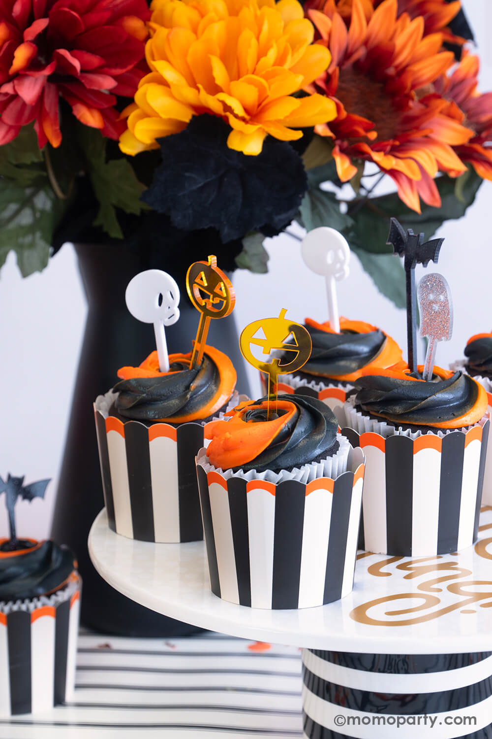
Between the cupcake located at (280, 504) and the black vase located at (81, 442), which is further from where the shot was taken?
the black vase
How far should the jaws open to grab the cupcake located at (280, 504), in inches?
about 2.4 in
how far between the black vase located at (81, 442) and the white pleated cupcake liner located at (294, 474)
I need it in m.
about 0.216 m
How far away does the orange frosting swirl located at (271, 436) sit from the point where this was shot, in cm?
about 46.0 cm
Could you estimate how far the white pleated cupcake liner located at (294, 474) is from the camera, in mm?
about 455 mm
